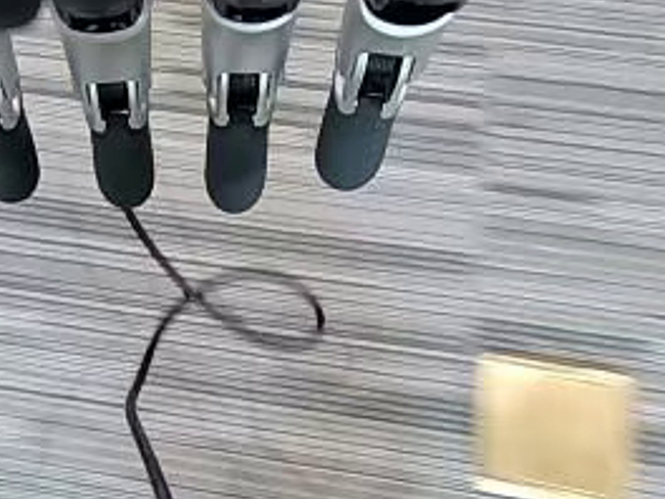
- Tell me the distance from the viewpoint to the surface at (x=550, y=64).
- ~69.8 cm
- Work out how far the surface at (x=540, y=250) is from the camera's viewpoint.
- ~64.7 cm
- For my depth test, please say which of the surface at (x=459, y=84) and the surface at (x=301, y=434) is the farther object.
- The surface at (x=459, y=84)
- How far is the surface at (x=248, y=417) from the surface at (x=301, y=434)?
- ~4.1 cm
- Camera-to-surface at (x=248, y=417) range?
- ~57.9 cm
